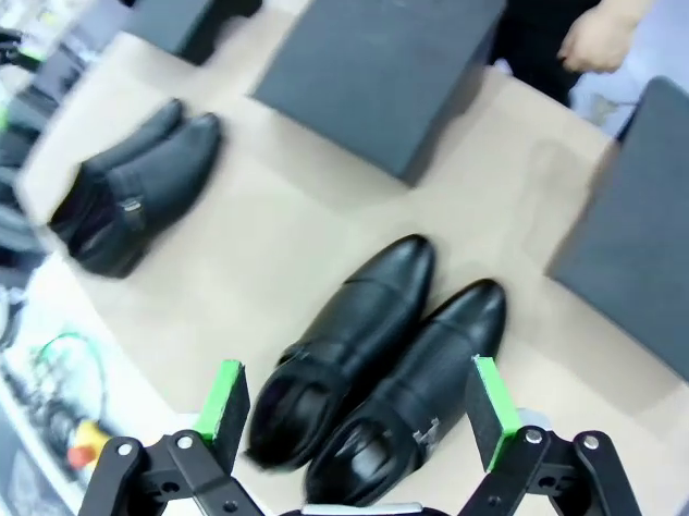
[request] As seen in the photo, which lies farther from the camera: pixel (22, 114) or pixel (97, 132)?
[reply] Pixel (22, 114)
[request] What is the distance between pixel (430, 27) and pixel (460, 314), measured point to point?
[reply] About 29.0 cm
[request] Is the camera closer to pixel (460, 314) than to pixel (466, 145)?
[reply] Yes
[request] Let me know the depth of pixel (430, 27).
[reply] About 35.5 cm
